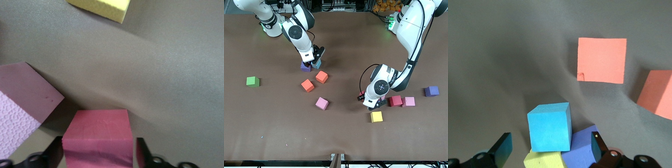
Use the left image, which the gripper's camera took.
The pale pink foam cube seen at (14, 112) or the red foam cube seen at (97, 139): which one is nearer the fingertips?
The red foam cube sits closer.
